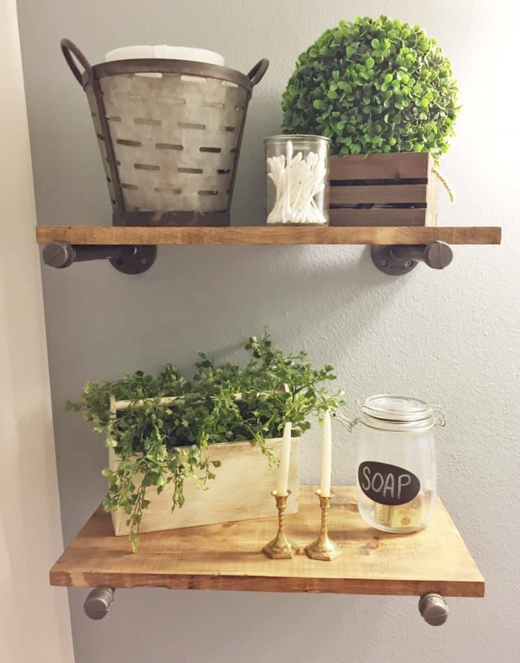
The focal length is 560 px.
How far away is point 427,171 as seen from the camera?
69 centimetres

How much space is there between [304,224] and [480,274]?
35 centimetres

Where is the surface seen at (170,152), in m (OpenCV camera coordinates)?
(-0.11, -0.22, 0.67)

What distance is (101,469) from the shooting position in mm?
952

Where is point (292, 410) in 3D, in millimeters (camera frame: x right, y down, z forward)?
(46, 114, 797)

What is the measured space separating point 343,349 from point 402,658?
22.4 inches

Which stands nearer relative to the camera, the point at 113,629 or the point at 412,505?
the point at 412,505

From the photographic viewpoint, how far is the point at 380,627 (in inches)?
38.7

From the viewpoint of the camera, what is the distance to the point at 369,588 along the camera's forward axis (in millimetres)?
701

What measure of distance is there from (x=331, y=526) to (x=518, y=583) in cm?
39

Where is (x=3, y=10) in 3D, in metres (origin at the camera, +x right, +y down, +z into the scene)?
(-0.37, -0.46, 0.80)

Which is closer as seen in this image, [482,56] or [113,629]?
[482,56]

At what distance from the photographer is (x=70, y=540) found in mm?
979

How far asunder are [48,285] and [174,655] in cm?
70

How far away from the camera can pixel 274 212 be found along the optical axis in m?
0.69

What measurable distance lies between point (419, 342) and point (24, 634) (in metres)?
0.78

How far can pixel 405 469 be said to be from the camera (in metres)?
0.79

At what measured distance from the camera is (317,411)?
0.89 meters

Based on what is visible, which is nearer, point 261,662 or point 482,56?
point 482,56

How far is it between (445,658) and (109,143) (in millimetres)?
1006

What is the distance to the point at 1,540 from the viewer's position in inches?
32.3

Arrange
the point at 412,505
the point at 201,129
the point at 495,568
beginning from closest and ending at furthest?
the point at 201,129 → the point at 412,505 → the point at 495,568

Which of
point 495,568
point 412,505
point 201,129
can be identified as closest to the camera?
point 201,129
